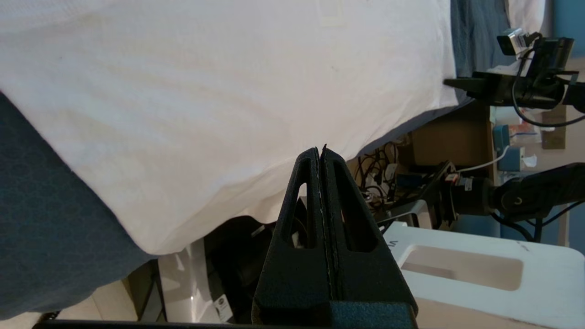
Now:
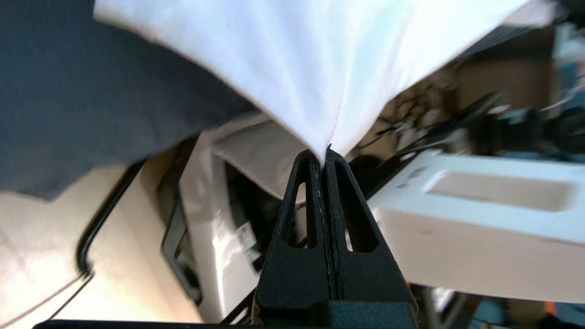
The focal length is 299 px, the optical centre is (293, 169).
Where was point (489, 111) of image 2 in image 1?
[446, 178]
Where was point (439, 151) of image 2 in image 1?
[405, 224]
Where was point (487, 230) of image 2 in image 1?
[457, 309]
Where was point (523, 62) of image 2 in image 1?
[465, 124]
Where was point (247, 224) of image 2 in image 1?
[223, 296]
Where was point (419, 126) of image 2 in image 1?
[381, 179]
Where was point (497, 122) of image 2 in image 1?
[452, 189]
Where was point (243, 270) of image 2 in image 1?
out of view
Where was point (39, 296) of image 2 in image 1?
out of view
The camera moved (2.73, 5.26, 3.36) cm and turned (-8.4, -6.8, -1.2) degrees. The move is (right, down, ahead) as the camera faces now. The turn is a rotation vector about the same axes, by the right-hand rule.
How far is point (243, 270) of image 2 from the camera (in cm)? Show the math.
Match in image 1: out of view, so can't triangulate
Depth ≈ 64.3 cm
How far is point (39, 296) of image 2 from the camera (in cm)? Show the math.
Match in image 1: out of view, so can't triangulate
Depth ≈ 62.6 cm
